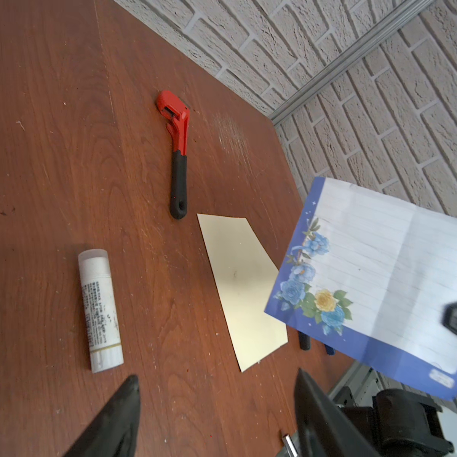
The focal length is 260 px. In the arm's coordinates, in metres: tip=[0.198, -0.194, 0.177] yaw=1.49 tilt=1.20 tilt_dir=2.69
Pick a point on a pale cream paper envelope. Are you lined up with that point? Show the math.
Pale cream paper envelope: pixel (244, 270)
Where the gripper would land, going straight down: (59, 406)
Offset right in the picture ≈ 0.229 m
Offset up in the picture ≈ 0.187 m
Picture right, in the arm's axes = (cos(yaw), sin(yaw)) = (cos(1.49), sin(1.49)) = (0.081, 0.997)
Picture up, in the arm's axes = (-sin(yaw), cos(yaw)) = (-0.997, 0.081)
Move = offset right * picture right + offset up * picture up = 0.229 * (0.081, 0.997) + 0.187 * (-0.997, 0.081) = (-0.168, 0.243) m
Target = tip + move = (0.198, -0.194) + (-0.168, 0.243) = (0.030, 0.049) m
Distance to move = sqrt((-0.168)^2 + 0.243^2) = 0.295 m
Lined up (within 0.02 m)? 0.295 >= 0.02, so no
